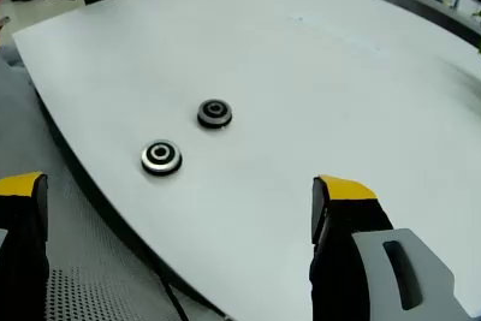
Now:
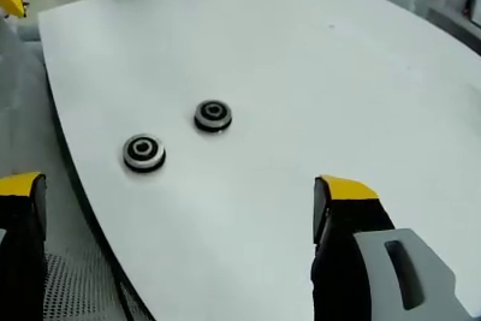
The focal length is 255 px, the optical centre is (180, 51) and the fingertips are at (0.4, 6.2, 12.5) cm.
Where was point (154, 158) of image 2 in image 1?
[172, 161]
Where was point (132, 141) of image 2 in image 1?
[149, 147]
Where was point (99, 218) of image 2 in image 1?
[129, 224]
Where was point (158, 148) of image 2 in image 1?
[174, 152]
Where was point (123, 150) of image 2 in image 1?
[141, 156]
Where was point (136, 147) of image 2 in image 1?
[154, 152]
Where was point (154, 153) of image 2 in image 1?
[172, 157]
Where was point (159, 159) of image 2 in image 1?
[176, 162]
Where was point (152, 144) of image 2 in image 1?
[168, 149]
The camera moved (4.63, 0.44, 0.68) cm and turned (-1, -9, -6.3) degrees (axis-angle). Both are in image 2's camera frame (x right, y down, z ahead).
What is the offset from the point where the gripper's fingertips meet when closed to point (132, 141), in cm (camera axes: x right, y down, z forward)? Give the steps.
Same point in image 1: (149, 147)
Lens distortion: small
Corrected for the turn = (149, 147) rotated by (1, 9, 6.3) degrees = (179, 139)
Disparity in x = 179 - 132 = 47 px
Pixels from centre = 179 - 180 = -1 px
Depth = (focal length × move right - pixels from centre × move ahead) / disparity = (255 × 4.63 - (-1) × 0.68) / 47 = (1180.65 - (-0.68)) / 47 = 1181.33 / 47 = 25.1 cm
Right of the camera ≈ -5.0 cm
Down from the camera ≈ 9.3 cm
Offset = (right, down, depth) - fingertips = (-5.0, 9.3, 25.1) - (0.4, 6.2, 12.5) = (-5.4, 3.1, 12.6) cm
If I closed now, would that point be between the fingertips? no
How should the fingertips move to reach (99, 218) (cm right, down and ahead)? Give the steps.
Same point in image 1: (129, 224)
Lens distortion: too large to triangulate
Depth by eye ≈ 18.9 cm
Right of the camera ≈ -7.5 cm
Down from the camera ≈ 15.3 cm
Offset = (right, down, depth) - fingertips = (-7.5, 15.3, 18.9) - (0.4, 6.2, 12.5) = (-7.9, 9.1, 6.4) cm
If I closed now, would that point be between the fingertips? no
